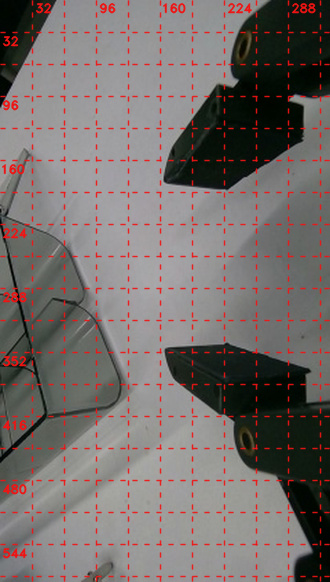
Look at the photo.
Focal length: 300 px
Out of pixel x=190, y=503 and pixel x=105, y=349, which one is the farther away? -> Farther: pixel x=105, y=349
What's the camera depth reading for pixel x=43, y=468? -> It's roughly 17.0 cm from the lens.
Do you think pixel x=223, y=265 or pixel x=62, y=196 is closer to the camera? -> I'd say pixel x=223, y=265.
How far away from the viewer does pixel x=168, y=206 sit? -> The camera is 15.2 cm from pixel x=168, y=206.
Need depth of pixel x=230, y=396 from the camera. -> The camera is 6.4 cm from pixel x=230, y=396.
